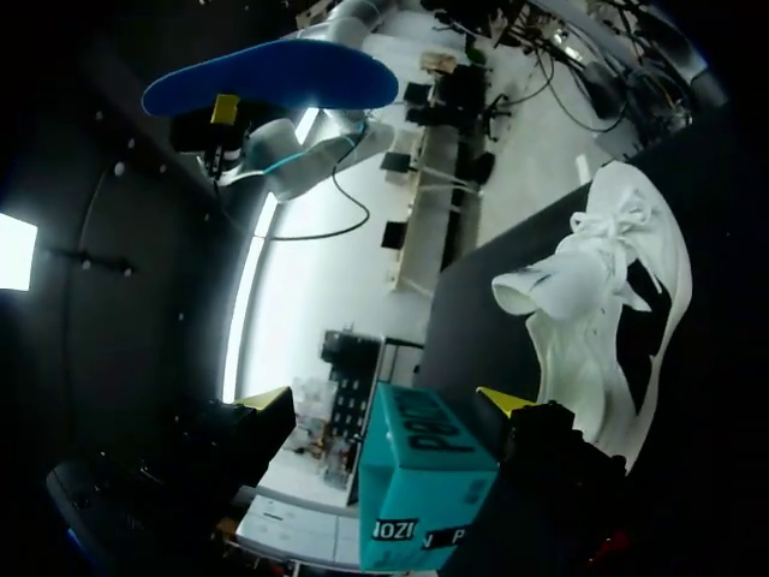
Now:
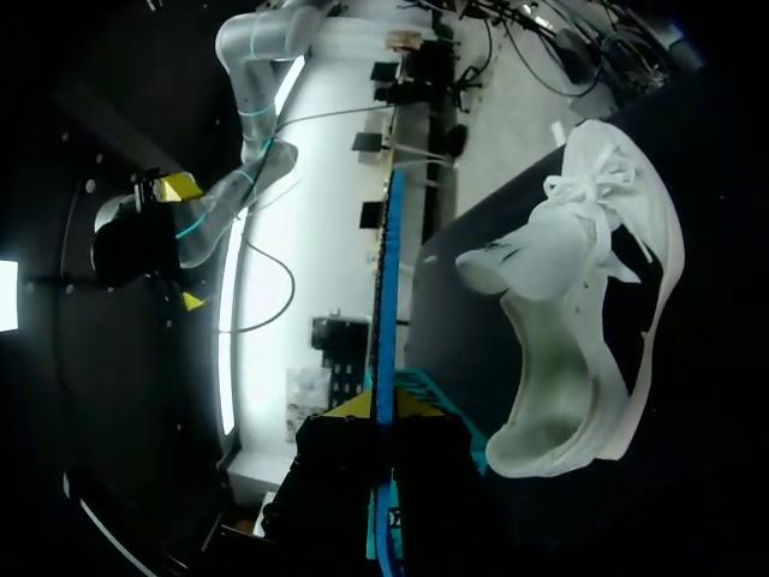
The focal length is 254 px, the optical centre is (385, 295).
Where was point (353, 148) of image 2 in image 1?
[382, 167]
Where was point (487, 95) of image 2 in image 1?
[515, 124]
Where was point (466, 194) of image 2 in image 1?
[490, 222]
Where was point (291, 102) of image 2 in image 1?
[324, 115]
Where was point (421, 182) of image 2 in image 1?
[445, 206]
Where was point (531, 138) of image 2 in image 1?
[556, 171]
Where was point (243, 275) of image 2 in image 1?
[260, 280]
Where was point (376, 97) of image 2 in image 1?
[408, 118]
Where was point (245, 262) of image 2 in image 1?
[264, 269]
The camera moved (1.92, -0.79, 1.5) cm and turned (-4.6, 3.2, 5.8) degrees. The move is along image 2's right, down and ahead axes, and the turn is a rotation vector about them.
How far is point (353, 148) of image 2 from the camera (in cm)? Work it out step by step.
Match in image 1: (382, 167)
Lens distortion: too large to triangulate
Depth ≈ 275.4 cm
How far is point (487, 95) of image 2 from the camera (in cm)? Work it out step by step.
Match in image 1: (515, 124)
Lens distortion: too large to triangulate
Depth ≈ 174.4 cm
